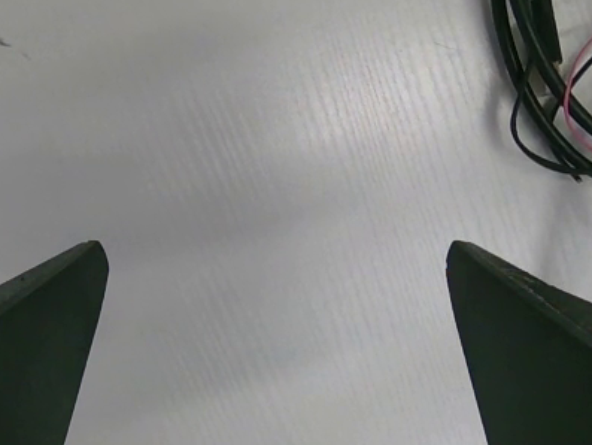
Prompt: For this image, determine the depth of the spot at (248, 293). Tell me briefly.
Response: Approximately 248 millimetres.

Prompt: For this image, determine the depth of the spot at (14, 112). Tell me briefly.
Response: Approximately 228 millimetres.

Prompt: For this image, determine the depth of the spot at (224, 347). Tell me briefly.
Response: Approximately 252 millimetres.

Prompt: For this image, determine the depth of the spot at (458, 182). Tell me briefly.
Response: Approximately 246 millimetres.

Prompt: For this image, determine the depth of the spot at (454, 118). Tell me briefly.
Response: Approximately 241 millimetres.

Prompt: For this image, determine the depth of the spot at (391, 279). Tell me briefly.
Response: Approximately 251 millimetres.

